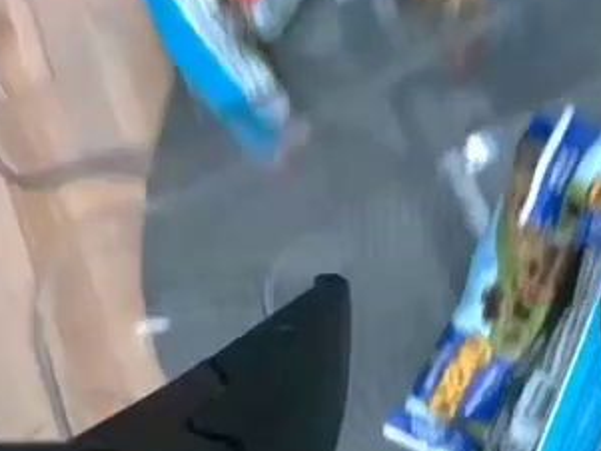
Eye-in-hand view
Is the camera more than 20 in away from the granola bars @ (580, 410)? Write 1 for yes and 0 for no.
0

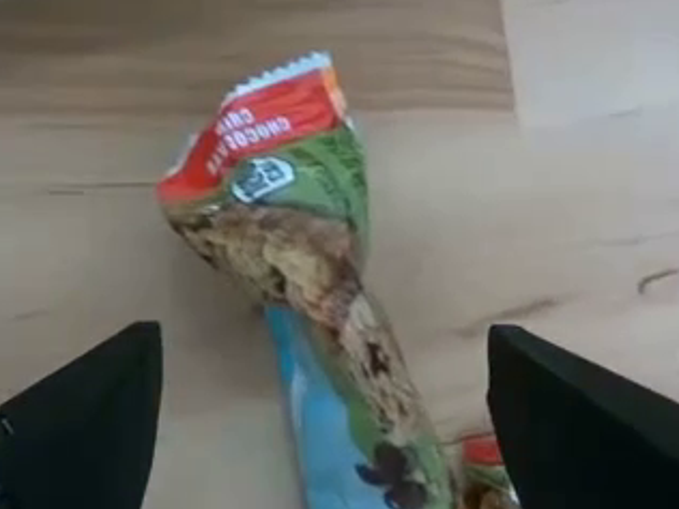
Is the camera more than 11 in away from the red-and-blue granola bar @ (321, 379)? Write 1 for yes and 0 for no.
0

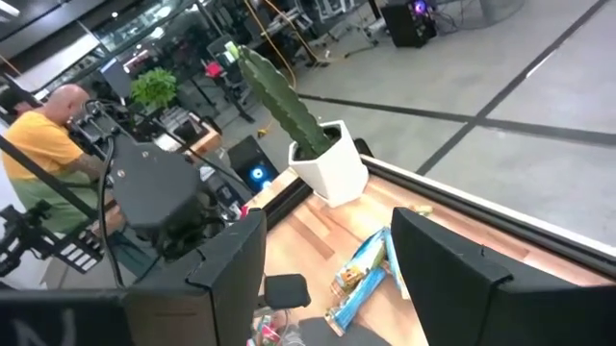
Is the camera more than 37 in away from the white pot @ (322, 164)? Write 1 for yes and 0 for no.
0

